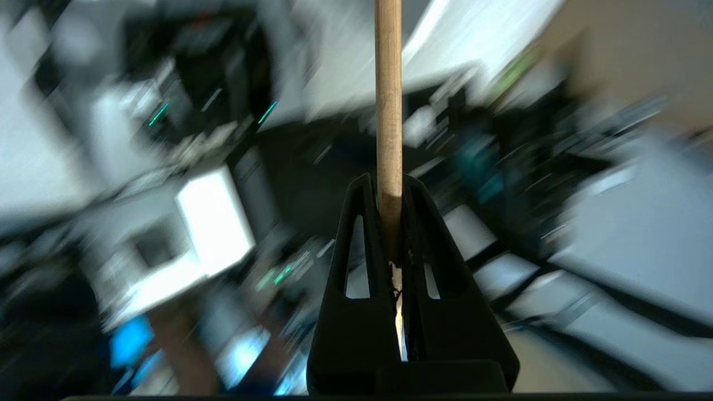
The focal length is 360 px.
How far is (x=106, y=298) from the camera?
1.383 ft

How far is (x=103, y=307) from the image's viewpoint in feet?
1.390

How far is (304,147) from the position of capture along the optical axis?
1.624ft

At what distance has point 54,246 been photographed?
0.388m
